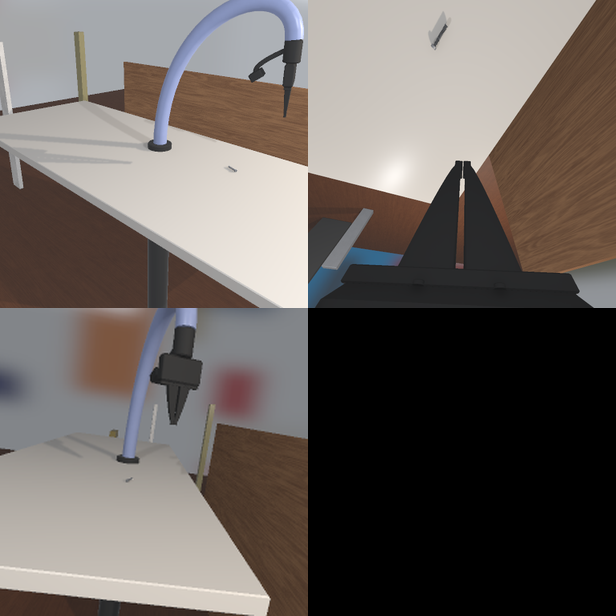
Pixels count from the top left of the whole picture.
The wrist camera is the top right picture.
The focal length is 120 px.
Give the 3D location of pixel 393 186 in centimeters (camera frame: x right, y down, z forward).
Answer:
(-24.6, 11.6, 43.4)

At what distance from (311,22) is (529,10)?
358 mm

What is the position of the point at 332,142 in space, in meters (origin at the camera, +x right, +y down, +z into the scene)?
(-0.360, -0.031, 0.335)

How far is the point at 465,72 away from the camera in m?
0.24

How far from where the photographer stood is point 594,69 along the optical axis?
459mm

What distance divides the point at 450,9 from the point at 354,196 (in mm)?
2493

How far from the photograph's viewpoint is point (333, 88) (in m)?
0.26

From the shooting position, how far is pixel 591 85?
448 millimetres

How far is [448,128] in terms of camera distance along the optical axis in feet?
1.00

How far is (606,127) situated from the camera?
0.36 metres

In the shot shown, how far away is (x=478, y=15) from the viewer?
195 mm

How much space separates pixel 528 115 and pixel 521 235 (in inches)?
25.07

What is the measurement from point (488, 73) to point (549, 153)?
451 millimetres

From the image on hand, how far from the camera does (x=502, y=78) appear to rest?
0.800ft

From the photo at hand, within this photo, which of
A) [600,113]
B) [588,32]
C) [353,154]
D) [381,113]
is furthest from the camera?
[588,32]

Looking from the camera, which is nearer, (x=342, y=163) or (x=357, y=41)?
(x=357, y=41)

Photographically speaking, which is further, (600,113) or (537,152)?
(537,152)
